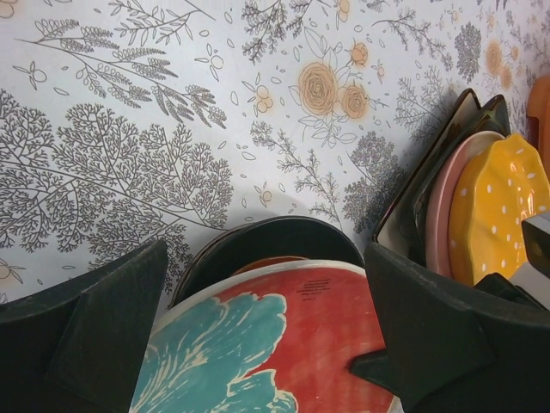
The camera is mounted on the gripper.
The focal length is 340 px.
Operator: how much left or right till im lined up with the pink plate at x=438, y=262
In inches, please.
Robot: 5.8 to the right
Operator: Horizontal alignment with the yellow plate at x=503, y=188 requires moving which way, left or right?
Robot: right
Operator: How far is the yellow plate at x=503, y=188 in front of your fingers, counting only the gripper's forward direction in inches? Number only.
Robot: 6.2
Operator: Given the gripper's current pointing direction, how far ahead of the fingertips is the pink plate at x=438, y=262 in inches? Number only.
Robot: 2.7
